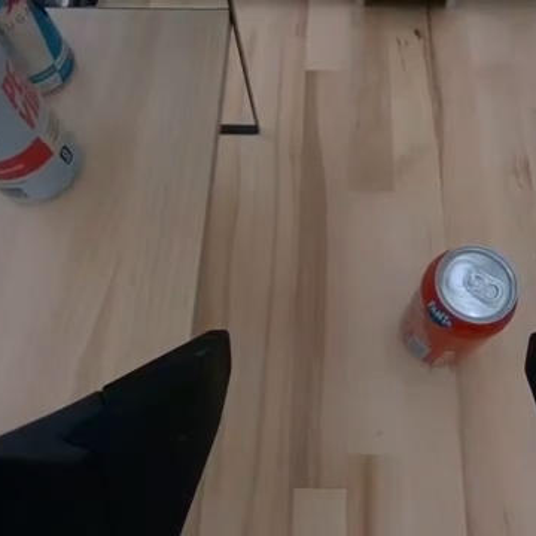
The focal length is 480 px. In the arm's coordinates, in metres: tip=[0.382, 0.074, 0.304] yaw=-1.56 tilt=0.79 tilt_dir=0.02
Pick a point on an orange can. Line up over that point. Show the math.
Orange can: pixel (459, 307)
Where the gripper would land: (359, 459)
Error right in the picture: about 0.063 m
Error up in the picture: about 0.082 m
Picture right, in the arm's axes = (cos(yaw), sin(yaw)) = (cos(-1.56), sin(-1.56)) = (0.011, -1.000)
Picture up, in the arm's axes = (-sin(yaw), cos(yaw)) = (1.000, 0.011)
Move = error right * picture right + error up * picture up = 0.063 * (0.011, -1.000) + 0.082 * (1.000, 0.011) = (0.083, -0.062) m
Goal = tip + move = (0.382, 0.074) + (0.083, -0.062) = (0.465, 0.012) m
Distance to move = sqrt(0.083^2 + (-0.062)^2) = 0.104 m
Lined up already (within 0.02 m)? 0.104 >= 0.02, so no
